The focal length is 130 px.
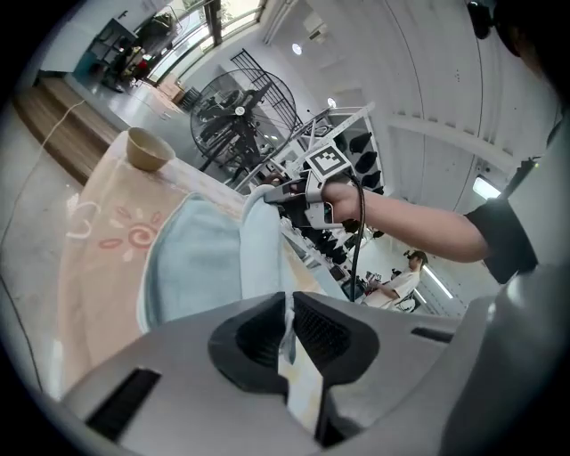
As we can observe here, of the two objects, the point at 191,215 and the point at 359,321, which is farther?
the point at 191,215

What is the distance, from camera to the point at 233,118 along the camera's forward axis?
779 mm

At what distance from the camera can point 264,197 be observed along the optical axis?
0.294 meters

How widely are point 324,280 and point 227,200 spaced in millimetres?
1550

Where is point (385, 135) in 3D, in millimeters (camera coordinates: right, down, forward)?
(1532, -1395, 1574)

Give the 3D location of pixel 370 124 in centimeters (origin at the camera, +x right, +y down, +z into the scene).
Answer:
(73.9, -89.7, 90.5)

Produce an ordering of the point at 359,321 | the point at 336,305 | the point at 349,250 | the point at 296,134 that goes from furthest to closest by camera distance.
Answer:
the point at 349,250, the point at 296,134, the point at 336,305, the point at 359,321

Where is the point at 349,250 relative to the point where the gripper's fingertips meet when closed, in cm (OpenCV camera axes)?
(102.6, 35.9, 195.3)

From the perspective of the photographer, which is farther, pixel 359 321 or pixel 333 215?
pixel 333 215

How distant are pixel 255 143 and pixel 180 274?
0.998 metres

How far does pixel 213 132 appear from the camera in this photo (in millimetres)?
794

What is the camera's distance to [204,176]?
412 millimetres

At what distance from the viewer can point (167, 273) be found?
0.128m

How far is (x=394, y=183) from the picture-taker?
2227 mm

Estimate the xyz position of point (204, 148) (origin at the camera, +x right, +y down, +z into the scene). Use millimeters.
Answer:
(-604, -572, 823)

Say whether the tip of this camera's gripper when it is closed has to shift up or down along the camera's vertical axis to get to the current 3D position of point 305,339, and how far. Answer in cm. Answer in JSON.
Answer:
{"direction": "down", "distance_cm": 3.6}

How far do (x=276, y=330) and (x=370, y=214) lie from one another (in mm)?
235

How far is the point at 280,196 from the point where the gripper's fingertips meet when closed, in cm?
20.1

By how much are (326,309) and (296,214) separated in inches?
9.26

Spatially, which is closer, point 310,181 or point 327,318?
point 327,318

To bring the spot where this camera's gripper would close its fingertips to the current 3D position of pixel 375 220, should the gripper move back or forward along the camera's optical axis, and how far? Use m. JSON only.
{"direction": "forward", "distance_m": 0.115}

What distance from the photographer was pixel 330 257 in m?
1.931

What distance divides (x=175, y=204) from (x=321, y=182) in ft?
0.918

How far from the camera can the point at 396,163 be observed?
1.936 meters

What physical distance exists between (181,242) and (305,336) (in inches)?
8.03

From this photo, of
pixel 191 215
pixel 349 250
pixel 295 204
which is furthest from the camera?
pixel 349 250

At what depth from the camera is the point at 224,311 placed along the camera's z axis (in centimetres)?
7.1
